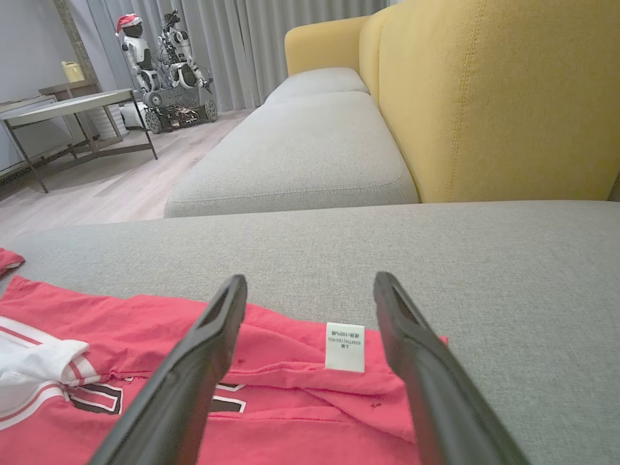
**Set the gripper width for the white care tag seen at [344, 334]: how wide is it?**
About 0.025 m.

**Straight-line distance, the yellow backrest seen at [510, 86] to the fabric seen at [287, 170]?**
About 0.418 m.

